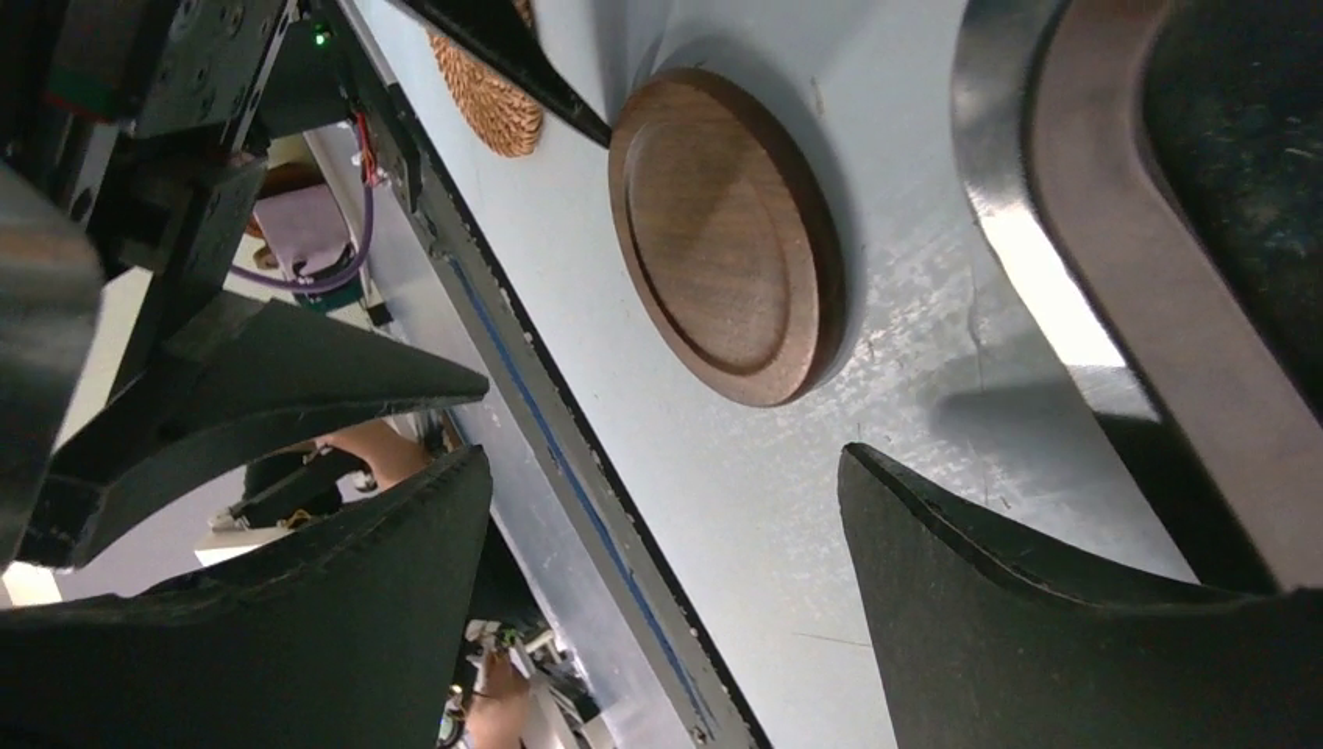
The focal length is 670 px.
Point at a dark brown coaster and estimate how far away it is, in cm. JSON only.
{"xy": [718, 203], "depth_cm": 16.0}
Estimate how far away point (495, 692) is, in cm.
91.1
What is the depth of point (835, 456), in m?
0.176
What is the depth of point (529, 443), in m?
0.466
